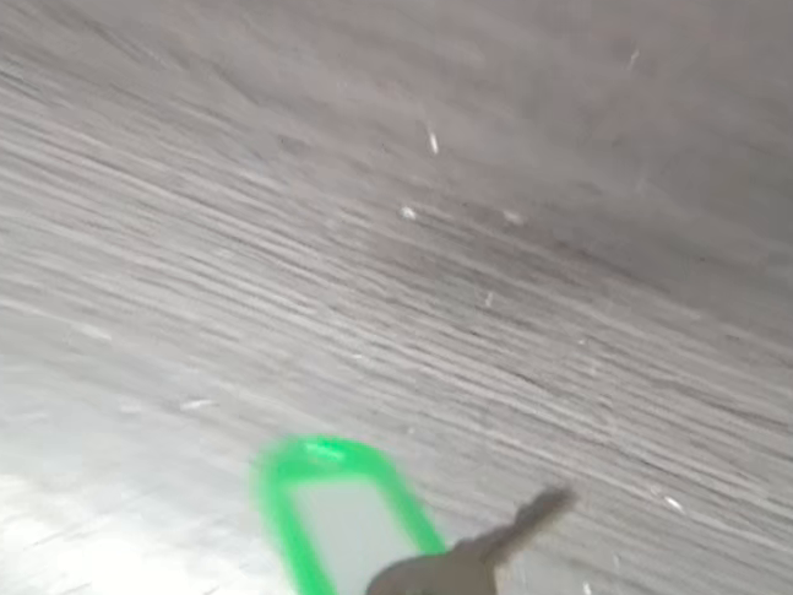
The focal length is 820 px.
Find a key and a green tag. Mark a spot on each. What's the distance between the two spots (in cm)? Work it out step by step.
Key: at (429, 589), depth ≈ 17.2 cm
Green tag: at (340, 507), depth ≈ 17.5 cm
Offset across the image ≈ 2.4 cm
Depth offset = 17.5 - 17.2 = 0.3 cm
Straight-line distance = √(offset across the image² + depth offset²) = √(2.4² + 0.3²) = 2.4 cm
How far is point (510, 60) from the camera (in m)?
0.169
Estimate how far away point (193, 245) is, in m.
0.174
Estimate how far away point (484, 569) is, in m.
0.174
